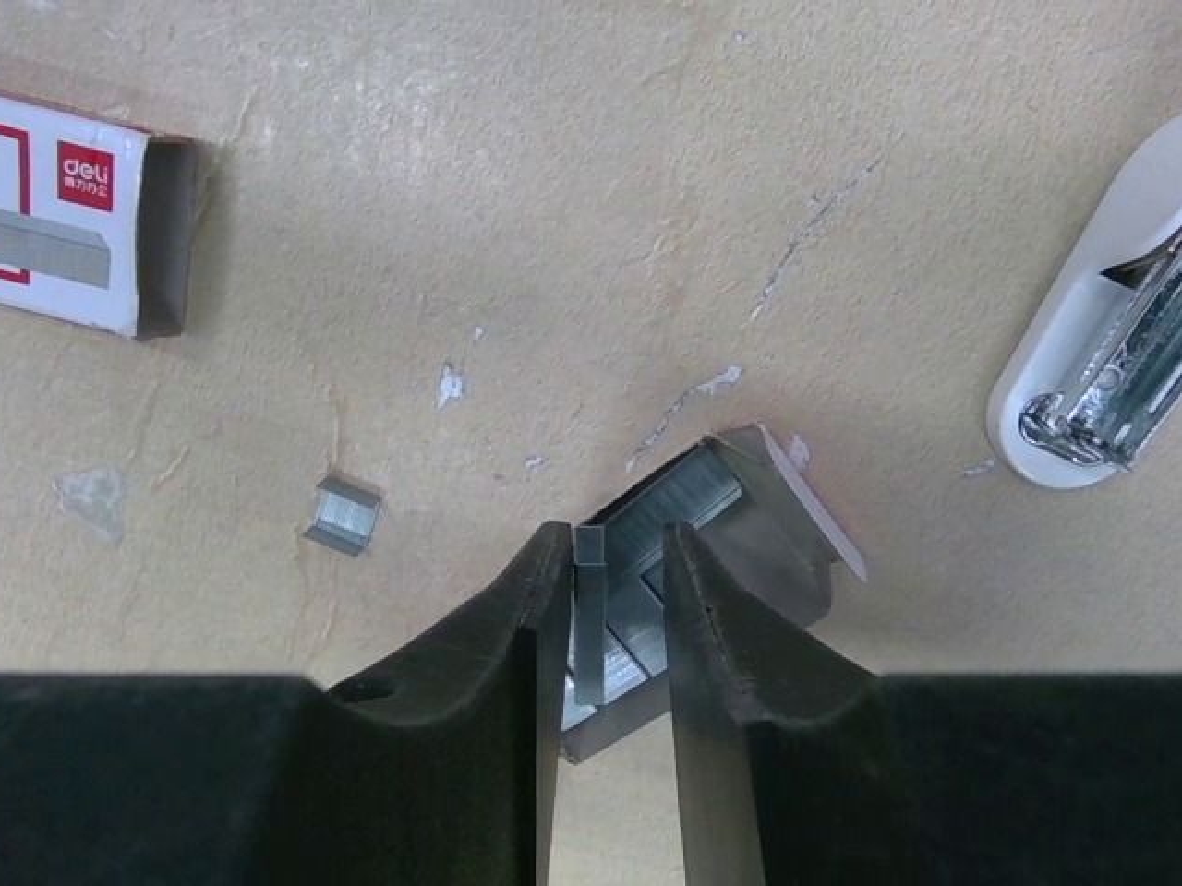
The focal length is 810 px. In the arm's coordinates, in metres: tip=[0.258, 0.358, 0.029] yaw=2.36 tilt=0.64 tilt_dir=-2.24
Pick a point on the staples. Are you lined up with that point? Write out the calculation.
Staples: pixel (691, 499)
Going straight down, the gripper lands at: (618, 529)
Gap right in the picture ≈ 0.013 m
Gap up in the picture ≈ 0.008 m
Picture right, in the arm's axes = (cos(yaw), sin(yaw)) = (cos(2.36), sin(2.36)) = (-0.710, 0.704)
Picture up, in the arm's axes = (-sin(yaw), cos(yaw)) = (-0.704, -0.710)
Move = gap right × picture right + gap up × picture up = 0.013 × (-0.710, 0.704) + 0.008 × (-0.704, -0.710) = (-0.015, 0.003) m
Goal = tip + move = (0.258, 0.358) + (-0.015, 0.003) = (0.243, 0.361) m
Distance to move = √((-0.015)² + 0.003²) = 0.015 m
Lined up (within 0.02 m)? 0.015 < 0.02, so yes
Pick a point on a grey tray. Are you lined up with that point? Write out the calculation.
Grey tray: pixel (789, 502)
Going straight down, the gripper lands at: (618, 529)
Gap right in the picture ≈ 0.031 m
Gap up in the picture ≈ 0.007 m
Picture right, in the arm's axes = (cos(yaw), sin(yaw)) = (cos(2.36), sin(2.36)) = (-0.710, 0.704)
Picture up, in the arm's axes = (-sin(yaw), cos(yaw)) = (-0.704, -0.710)
Move = gap right × picture right + gap up × picture up = 0.031 × (-0.710, 0.704) + 0.007 × (-0.704, -0.710) = (-0.027, 0.017) m
Goal = tip + move = (0.258, 0.358) + (-0.027, 0.017) = (0.231, 0.375) m
Distance to move = √((-0.027)² + 0.017²) = 0.032 m
Lined up (within 0.02 m)? 0.032 ≥ 0.02, so no
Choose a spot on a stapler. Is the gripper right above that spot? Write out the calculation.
Stapler: pixel (1168, 323)
Going straight down, the gripper lands at: (618, 529)
Gap right in the picture ≈ 0.093 m
Gap up in the picture ≈ 0.041 m
Picture right, in the arm's axes = (cos(yaw), sin(yaw)) = (cos(2.36), sin(2.36)) = (-0.710, 0.704)
Picture up, in the arm's axes = (-sin(yaw), cos(yaw)) = (-0.704, -0.710)
Move = gap right × picture right + gap up × picture up = 0.093 × (-0.710, 0.704) + 0.041 × (-0.704, -0.710) = (-0.095, 0.036) m
Goal = tip + move = (0.258, 0.358) + (-0.095, 0.036) = (0.163, 0.394) m
Distance to move = √((-0.095)² + 0.036²) = 0.102 m
Lined up (within 0.02 m)? 0.102 ≥ 0.02, so no
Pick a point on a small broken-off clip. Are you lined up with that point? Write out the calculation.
Small broken-off clip: pixel (346, 515)
Going straight down, the gripper lands at: (618, 529)
Gap right in the picture ≈ -0.059 m
Gap up in the picture ≈ -0.003 m
Picture right, in the arm's axes = (cos(yaw), sin(yaw)) = (cos(2.36), sin(2.36)) = (-0.710, 0.704)
Picture up, in the arm's axes = (-sin(yaw), cos(yaw)) = (-0.704, -0.710)
Move = gap right × picture right + gap up × picture up = -0.059 × (-0.710, 0.704) + (-0.003) × (-0.704, -0.710) = (0.044, -0.039) m
Goal = tip + move = (0.258, 0.358) + (0.044, -0.039) = (0.302, 0.319) m
Distance to move = √(0.044² + (-0.039)²) = 0.059 m
Lined up (within 0.02 m)? 0.059 ≥ 0.02, so no
